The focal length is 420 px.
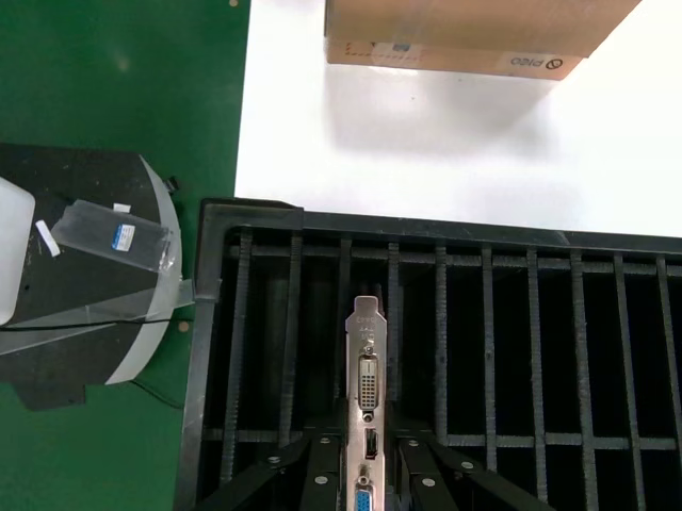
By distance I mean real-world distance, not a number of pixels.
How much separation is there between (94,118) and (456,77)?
112.1 centimetres

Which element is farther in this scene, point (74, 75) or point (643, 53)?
point (74, 75)

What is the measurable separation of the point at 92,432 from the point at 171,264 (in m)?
0.520

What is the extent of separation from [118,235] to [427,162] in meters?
0.706

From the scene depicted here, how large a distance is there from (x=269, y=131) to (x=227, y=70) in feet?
3.073

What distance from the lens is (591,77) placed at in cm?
53.7

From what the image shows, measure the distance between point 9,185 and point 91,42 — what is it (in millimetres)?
662

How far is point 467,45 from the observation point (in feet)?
1.545

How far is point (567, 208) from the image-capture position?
0.498 meters

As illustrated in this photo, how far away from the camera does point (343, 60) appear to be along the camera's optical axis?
0.504 m

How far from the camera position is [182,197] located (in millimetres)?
1189

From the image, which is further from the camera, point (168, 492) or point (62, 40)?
point (62, 40)

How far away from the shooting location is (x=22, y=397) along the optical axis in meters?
0.859

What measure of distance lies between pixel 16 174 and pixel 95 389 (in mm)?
554

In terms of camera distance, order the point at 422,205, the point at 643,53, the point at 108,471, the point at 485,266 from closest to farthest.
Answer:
the point at 485,266 < the point at 422,205 < the point at 643,53 < the point at 108,471

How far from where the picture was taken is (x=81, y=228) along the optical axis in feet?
2.903

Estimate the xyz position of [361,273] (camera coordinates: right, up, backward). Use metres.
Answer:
(0.016, -0.013, -0.364)

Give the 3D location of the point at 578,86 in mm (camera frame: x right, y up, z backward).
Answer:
(302, 221, -532)

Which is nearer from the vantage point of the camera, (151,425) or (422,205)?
(422,205)

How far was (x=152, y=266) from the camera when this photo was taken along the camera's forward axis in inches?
34.93

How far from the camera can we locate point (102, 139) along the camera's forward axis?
47.16 inches

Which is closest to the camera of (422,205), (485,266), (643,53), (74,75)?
(485,266)

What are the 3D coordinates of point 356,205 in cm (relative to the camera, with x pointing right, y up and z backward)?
(1.5, 5.9, -47.6)
